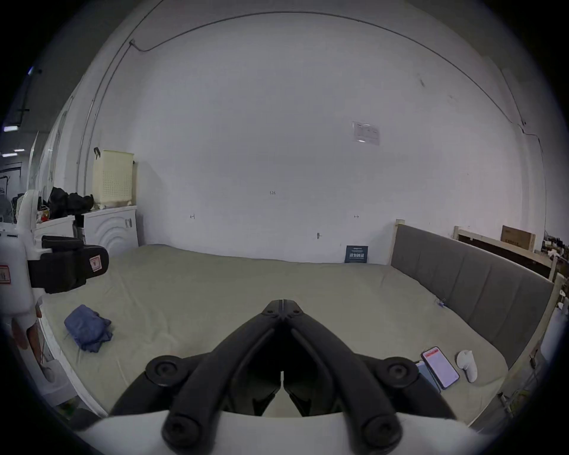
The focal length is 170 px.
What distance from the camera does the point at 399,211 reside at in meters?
1.116

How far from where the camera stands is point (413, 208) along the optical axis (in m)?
1.103

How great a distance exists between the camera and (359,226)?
1152 mm

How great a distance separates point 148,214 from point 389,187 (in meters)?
2.069

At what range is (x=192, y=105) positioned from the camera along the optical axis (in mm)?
1039

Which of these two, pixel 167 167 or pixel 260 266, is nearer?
pixel 260 266

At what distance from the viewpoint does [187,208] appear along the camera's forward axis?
46.96 inches

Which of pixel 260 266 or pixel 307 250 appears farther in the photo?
pixel 307 250

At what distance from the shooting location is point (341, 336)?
1.489 feet

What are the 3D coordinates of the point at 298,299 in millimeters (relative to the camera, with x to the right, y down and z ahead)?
(60, 308, 683)

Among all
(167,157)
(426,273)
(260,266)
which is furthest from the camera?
(167,157)

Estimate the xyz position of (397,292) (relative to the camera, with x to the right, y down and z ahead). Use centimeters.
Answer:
(55.7, 31.7, 67.0)

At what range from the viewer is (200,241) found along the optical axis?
1.225 m

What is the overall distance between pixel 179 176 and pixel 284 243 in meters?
0.999

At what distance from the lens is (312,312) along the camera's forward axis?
0.589 m

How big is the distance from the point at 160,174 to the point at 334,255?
1587mm

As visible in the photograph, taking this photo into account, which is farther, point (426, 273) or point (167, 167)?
point (167, 167)

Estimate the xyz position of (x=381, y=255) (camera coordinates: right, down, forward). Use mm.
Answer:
(762, 220, 1175)

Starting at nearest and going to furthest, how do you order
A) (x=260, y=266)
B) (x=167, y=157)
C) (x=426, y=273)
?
(x=426, y=273) < (x=260, y=266) < (x=167, y=157)

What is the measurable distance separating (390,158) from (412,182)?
276mm

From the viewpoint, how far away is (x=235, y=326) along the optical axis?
1.583 ft

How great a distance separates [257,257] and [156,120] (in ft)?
5.247

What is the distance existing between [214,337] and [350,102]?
1593 millimetres
